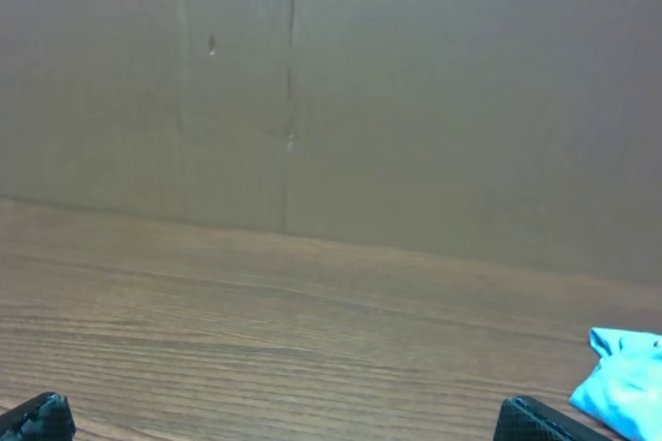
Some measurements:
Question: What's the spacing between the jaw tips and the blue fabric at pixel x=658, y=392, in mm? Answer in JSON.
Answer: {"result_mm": 372}

